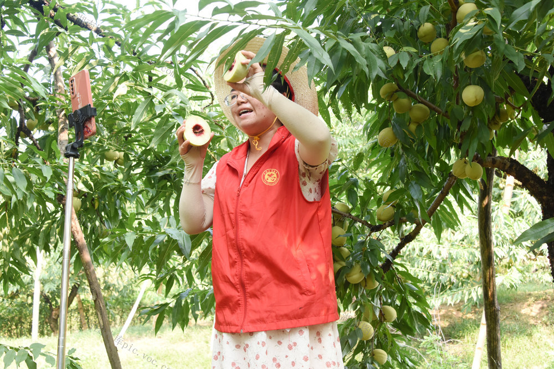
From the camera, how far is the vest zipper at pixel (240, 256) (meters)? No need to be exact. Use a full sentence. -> From the viewpoint of this photo, the vest zipper at pixel (240, 256) is 2.30 meters away.
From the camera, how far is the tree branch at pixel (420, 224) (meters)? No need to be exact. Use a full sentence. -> From the viewpoint of this photo, the tree branch at pixel (420, 224) is 2.67 meters away.
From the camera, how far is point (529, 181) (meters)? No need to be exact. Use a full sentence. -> From the viewpoint of this photo, point (529, 181) is 2.67 meters away.
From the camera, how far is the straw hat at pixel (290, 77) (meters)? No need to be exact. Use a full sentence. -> From the viewpoint of this photo, the straw hat at pixel (290, 77) is 2.52 meters away.
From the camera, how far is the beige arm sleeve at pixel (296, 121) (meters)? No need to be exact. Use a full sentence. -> From the viewpoint of this photo, the beige arm sleeve at pixel (296, 121) is 2.12 meters away.
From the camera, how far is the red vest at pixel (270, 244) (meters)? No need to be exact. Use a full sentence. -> From the viewpoint of this photo, the red vest at pixel (270, 244) is 2.25 meters away.
